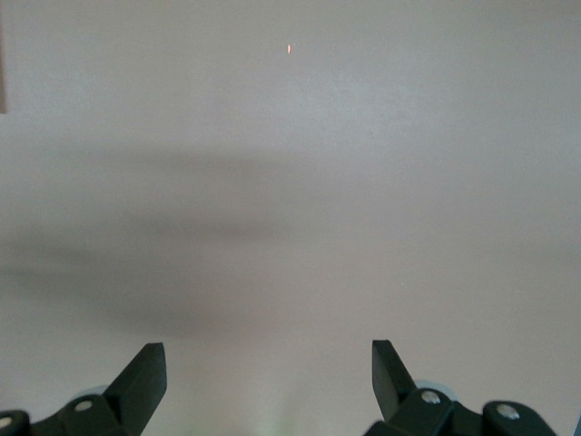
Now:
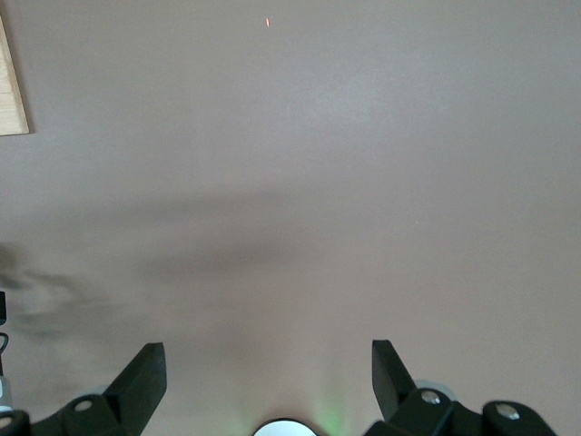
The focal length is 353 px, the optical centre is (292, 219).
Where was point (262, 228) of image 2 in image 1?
[241, 262]
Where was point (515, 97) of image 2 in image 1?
[524, 179]
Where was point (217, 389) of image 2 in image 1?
[162, 417]
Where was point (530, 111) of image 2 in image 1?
[536, 195]
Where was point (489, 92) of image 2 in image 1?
[501, 168]
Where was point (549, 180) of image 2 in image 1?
[540, 266]
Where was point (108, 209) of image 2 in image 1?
[75, 212]
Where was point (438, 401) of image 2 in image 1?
on the gripper
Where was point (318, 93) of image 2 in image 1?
[327, 134]
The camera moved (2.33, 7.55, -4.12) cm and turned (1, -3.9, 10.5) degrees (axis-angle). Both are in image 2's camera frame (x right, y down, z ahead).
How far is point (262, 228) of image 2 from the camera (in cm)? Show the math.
Same point in image 1: (241, 262)
Lens distortion: small
Without the rotation = (241, 262) rotated by (-1, 3.9, -10.5) degrees = (274, 274)
Parallax in y = 274 - 228 = 46 px
Pixels from centre = 274 - 219 = 55 px
Depth = (focal length × move down - pixels from centre × move ahead) / parallax = (353 × 7.55 - 55 × (-4.12)) / 46 = (2665.15 - (-226.6)) / 46 = 2891.75 / 46 = 62.9 cm
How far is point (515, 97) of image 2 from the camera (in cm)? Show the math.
Same point in image 1: (524, 179)
Lens distortion: small
Without the rotation = (524, 179) rotated by (-1, 3.9, -10.5) degrees = (548, 138)
Parallax in y = 138 - 97 = 41 px
Pixels from centre = 138 - 219 = -81 px
Depth = (focal length × move down - pixels from centre × move ahead) / parallax = (353 × 7.55 - (-81) × (-4.12)) / 41 = (2665.15 - 333.72) / 41 = 2331.43 / 41 = 56.9 cm
